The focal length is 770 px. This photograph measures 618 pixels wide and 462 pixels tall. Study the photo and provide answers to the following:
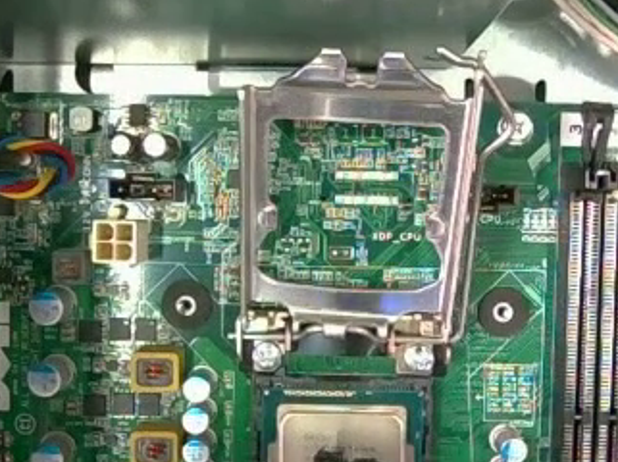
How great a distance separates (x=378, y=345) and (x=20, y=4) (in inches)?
4.10

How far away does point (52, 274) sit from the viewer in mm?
181

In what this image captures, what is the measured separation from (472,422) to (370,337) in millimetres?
32

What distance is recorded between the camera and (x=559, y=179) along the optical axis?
0.179 m

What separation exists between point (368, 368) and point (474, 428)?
0.097 ft

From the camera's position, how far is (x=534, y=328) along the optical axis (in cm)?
18.0

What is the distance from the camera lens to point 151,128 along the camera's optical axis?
179mm

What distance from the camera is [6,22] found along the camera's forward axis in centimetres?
14.7

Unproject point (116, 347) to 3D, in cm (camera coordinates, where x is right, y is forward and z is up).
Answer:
(-4.6, 18.2, -2.8)

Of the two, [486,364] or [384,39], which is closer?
[384,39]

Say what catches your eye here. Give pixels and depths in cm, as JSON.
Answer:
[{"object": "cpu", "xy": [299, 461], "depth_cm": 17.4}]

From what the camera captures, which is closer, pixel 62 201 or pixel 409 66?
pixel 409 66

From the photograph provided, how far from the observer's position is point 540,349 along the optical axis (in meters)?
0.180

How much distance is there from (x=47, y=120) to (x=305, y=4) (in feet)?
0.255

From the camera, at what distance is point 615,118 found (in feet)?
0.553

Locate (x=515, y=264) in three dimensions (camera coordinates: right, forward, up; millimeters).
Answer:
(49, 179, -8)

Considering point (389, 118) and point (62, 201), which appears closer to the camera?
point (389, 118)

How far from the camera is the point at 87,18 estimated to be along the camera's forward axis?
14.3 centimetres
